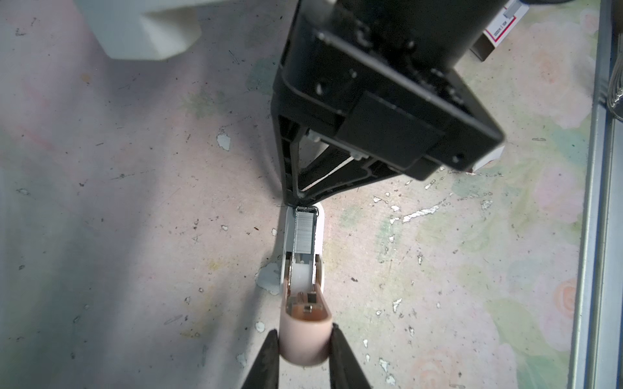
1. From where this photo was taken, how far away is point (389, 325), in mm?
164 millimeters
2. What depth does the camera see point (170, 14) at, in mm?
75 millimeters
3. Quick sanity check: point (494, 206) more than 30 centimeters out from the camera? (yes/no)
no
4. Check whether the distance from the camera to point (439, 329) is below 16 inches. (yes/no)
yes
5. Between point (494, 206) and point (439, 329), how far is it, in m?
0.104 meters
